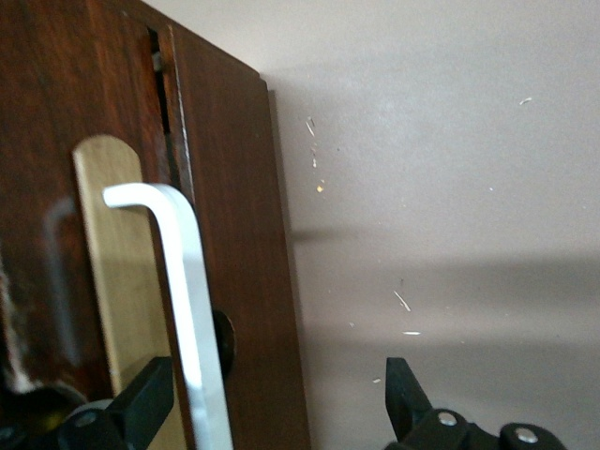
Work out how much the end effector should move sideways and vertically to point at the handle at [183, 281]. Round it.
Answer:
3 centimetres left, 5 centimetres up
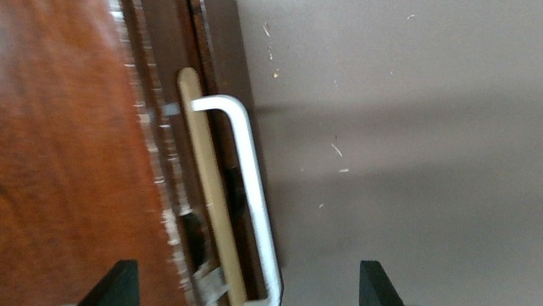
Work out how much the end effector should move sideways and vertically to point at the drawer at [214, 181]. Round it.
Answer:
3 centimetres left, 2 centimetres up
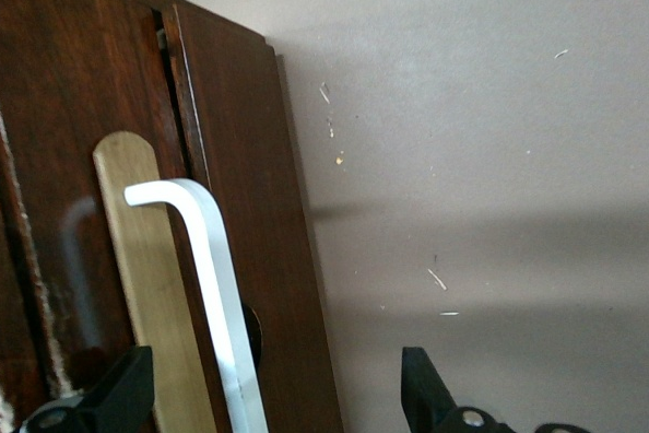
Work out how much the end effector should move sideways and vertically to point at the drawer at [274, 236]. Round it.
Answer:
1 centimetre left, 3 centimetres up
